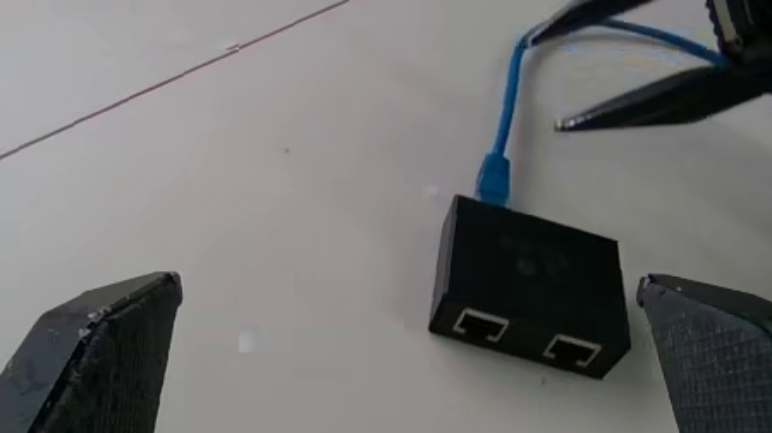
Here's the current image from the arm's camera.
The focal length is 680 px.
<question>Edge to edge, how wide is the small black box? Answer in a sentence.</question>
<answer>The breadth of the small black box is about 5.7cm.</answer>
<question>Please report the distance between the lens and the small black box. Answer in a sentence.</question>
<answer>Along the camera's viewing axis, the small black box is 19.5cm out.</answer>
